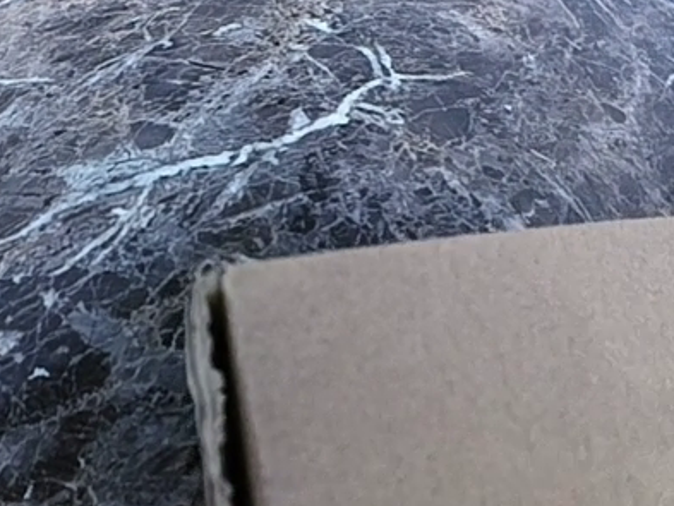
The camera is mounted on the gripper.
depth at pixel (614, 88) (centimeters)	32.3
depth to pixel (163, 258) (centimeters)	18.4
pixel (47, 182) camera distance (centimeters)	19.0
range to pixel (14, 484) (centimeters)	13.2
pixel (614, 88) to pixel (304, 433) dist (centimeters)	33.6
camera range to pixel (268, 108) (centimeters)	23.5
pixel (304, 433) distance from lens (centimeters)	6.1
